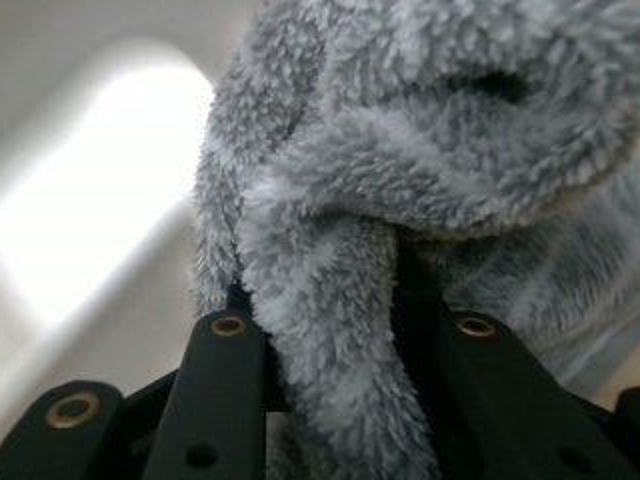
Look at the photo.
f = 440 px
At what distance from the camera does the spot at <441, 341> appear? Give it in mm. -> 76
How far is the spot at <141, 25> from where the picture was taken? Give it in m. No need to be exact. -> 0.22
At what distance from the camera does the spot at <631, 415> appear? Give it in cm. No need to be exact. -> 6
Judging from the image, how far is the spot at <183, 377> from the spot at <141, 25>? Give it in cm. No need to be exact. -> 22
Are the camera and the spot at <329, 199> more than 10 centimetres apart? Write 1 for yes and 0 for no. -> 0
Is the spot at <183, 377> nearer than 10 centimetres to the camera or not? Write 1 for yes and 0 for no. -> 1
